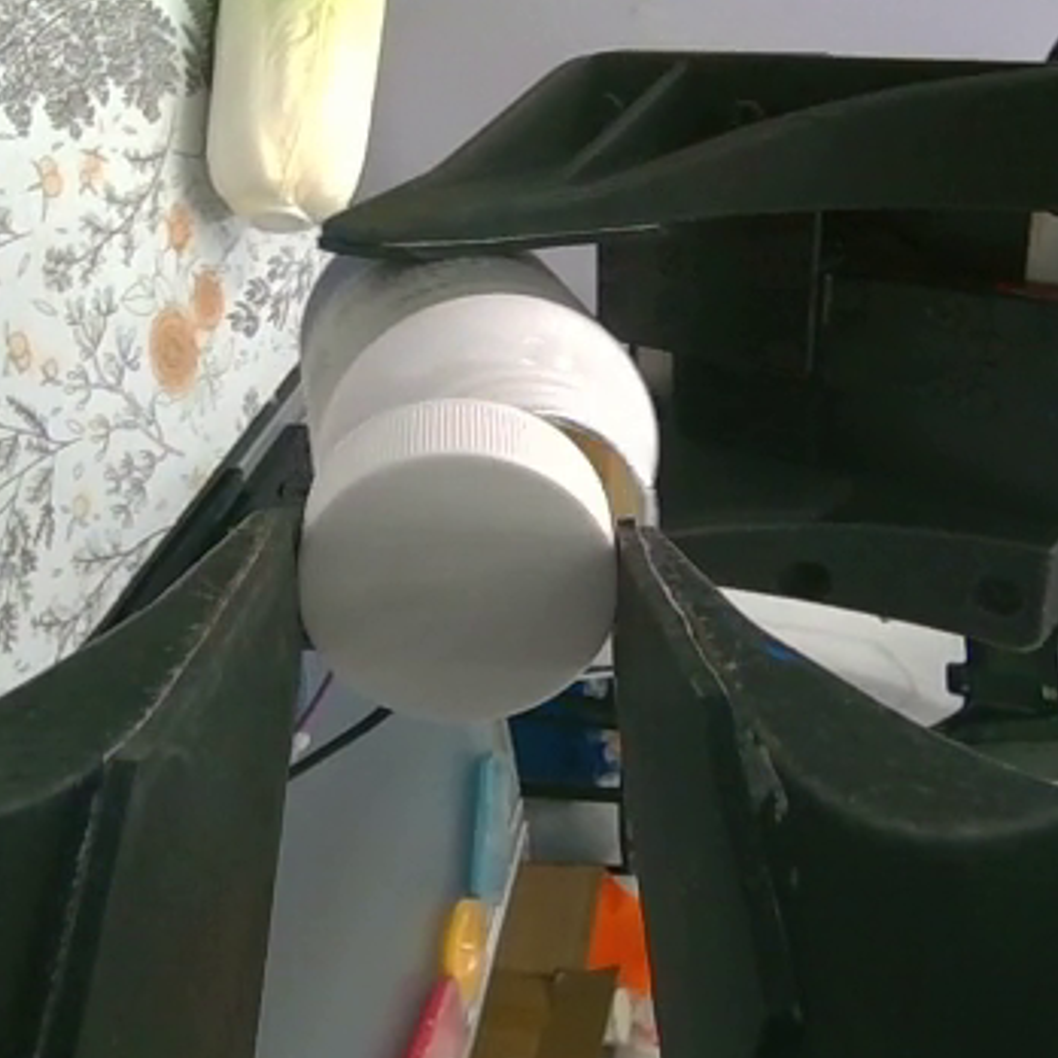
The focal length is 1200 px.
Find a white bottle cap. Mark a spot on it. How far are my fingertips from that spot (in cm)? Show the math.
Where the fingertips would meet: pixel (457, 547), depth ≈ 14.9 cm
White bottle cap: pixel (454, 560), depth ≈ 13.8 cm
Ahead = object depth − fingertip depth = 13.8 − 14.9 = -1.1 cm
Right of the fingertips ≈ 0.0 cm
Down from the fingertips ≈ 0.0 cm
Total distance = √(ahead² + right² + down²) = √((-1.1)² + 0.0² + 0.0²) = 1.1 cm
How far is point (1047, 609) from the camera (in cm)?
20.2
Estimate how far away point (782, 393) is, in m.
0.234
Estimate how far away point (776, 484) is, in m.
0.225
